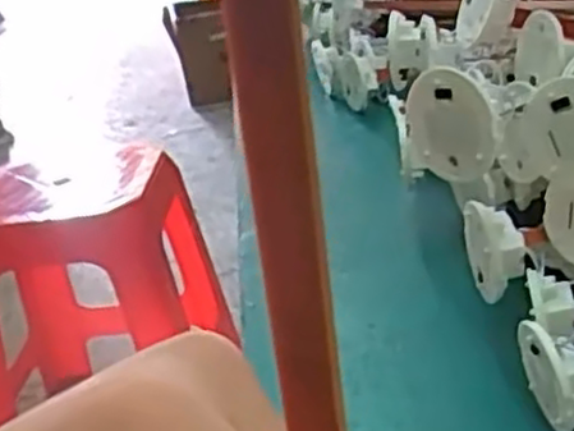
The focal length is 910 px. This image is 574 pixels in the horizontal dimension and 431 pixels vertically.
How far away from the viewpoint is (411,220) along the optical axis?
455 mm

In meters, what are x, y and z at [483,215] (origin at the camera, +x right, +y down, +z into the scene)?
(0.073, 0.000, 0.331)

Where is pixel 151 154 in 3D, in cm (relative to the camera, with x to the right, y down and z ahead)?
(-21.1, -9.7, 147.7)

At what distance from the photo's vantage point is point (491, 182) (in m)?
0.39

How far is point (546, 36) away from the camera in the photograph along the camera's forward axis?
0.37m

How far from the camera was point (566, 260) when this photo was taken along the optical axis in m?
0.33

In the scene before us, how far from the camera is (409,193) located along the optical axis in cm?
45.4

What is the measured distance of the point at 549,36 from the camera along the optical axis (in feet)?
1.23

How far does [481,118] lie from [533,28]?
0.388 ft

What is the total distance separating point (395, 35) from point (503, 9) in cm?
7.8

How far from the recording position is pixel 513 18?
1.301 ft

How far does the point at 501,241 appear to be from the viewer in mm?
325

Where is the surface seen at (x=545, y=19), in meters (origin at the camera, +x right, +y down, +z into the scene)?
(0.108, -0.082, 0.370)

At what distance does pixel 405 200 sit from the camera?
1.497ft
